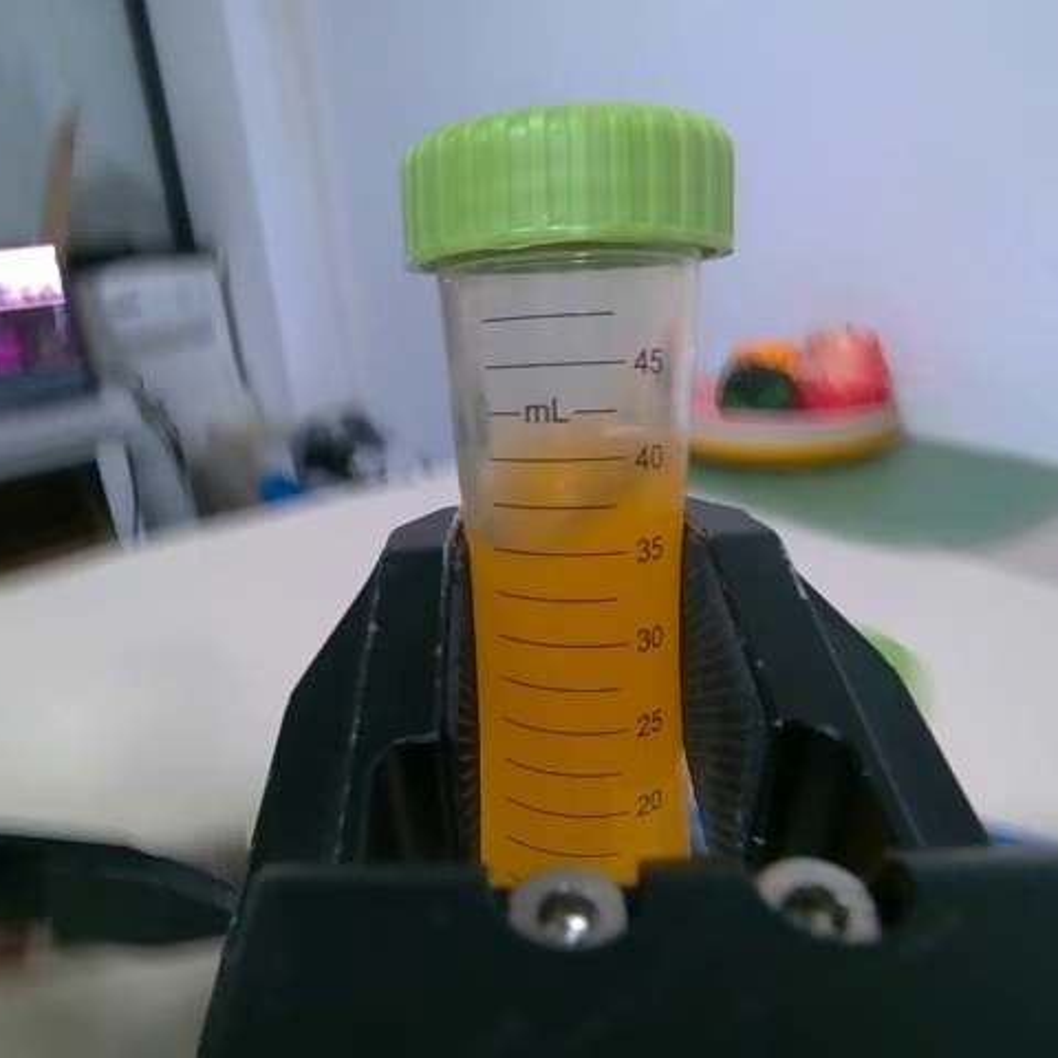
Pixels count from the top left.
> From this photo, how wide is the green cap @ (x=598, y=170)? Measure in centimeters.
~1.1 centimeters
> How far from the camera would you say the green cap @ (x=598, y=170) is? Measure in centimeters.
~7.2 centimeters
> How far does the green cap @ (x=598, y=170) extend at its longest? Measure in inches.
~1.2 inches
